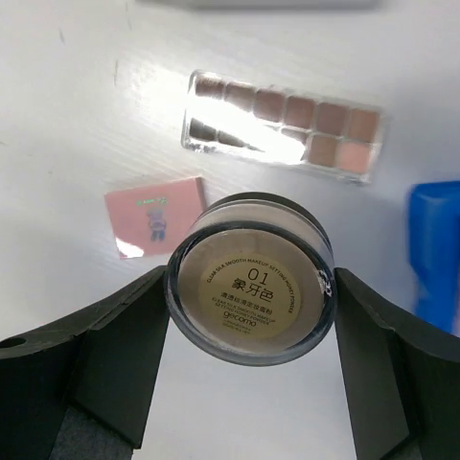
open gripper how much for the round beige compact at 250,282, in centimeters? 5.9 centimeters
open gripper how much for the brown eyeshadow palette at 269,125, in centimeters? 5.0 centimeters
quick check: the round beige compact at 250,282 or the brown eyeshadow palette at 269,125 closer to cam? the round beige compact
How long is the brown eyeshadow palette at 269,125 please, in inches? 5.3 inches
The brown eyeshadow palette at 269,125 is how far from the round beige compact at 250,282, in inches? 6.1 inches
